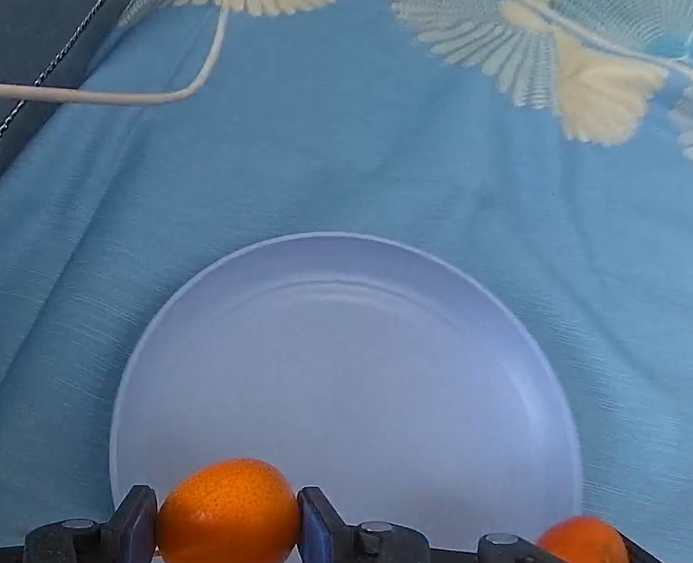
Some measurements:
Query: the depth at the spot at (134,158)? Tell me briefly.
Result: The depth at the spot at (134,158) is 10.8 inches.
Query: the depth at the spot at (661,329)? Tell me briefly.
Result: The depth at the spot at (661,329) is 12.7 inches.
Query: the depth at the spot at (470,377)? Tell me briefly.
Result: The depth at the spot at (470,377) is 9.9 inches.
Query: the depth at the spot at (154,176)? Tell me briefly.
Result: The depth at the spot at (154,176) is 10.8 inches.
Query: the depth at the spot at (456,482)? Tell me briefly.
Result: The depth at the spot at (456,482) is 8.9 inches.
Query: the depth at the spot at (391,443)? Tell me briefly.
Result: The depth at the spot at (391,443) is 9.1 inches.
